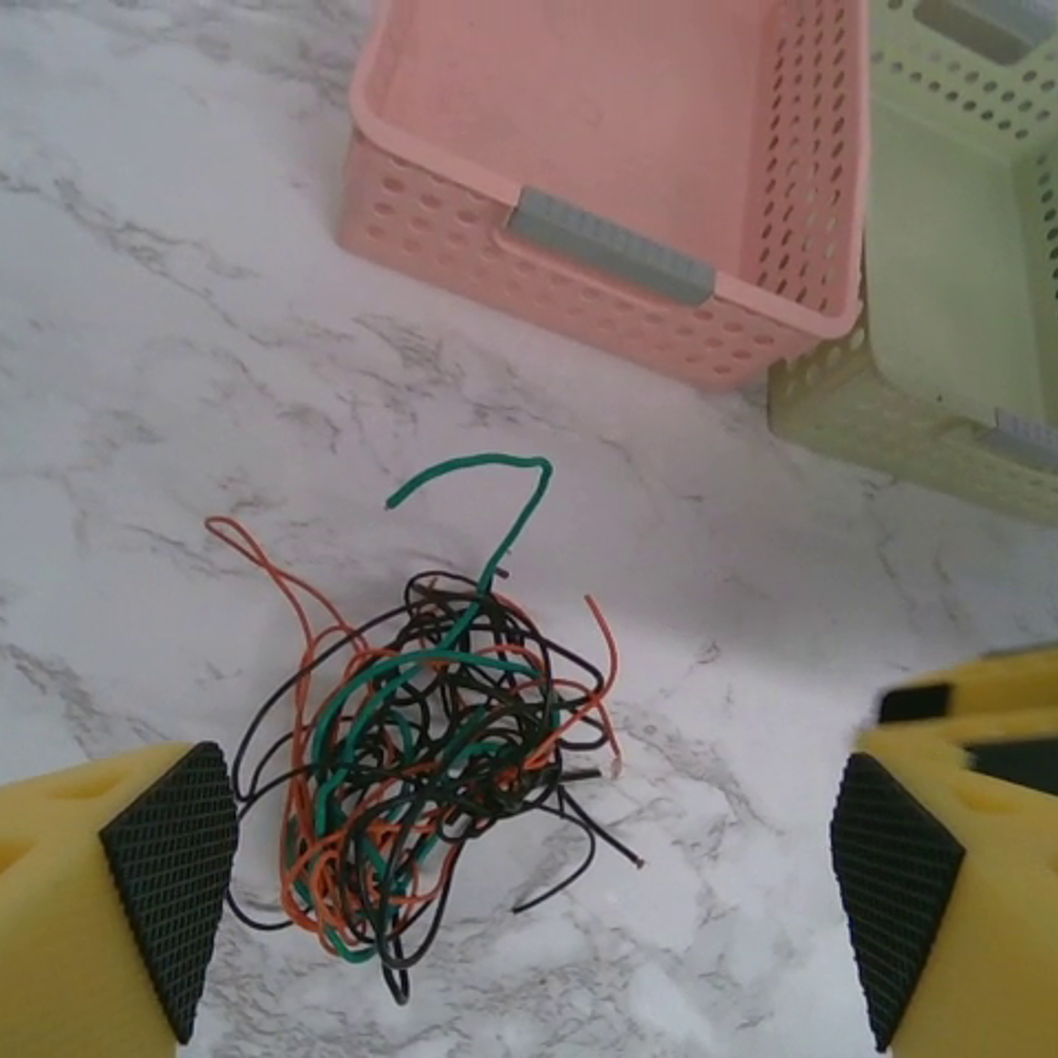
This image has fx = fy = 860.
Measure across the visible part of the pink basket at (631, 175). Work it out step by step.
Physical size: about 21.6 cm
Edge pixels: (344, 193), (862, 193)
Apparent size = 862 - 344 = 518 px
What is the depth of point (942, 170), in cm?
53.7
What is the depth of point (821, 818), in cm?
36.2
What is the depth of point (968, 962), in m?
0.07
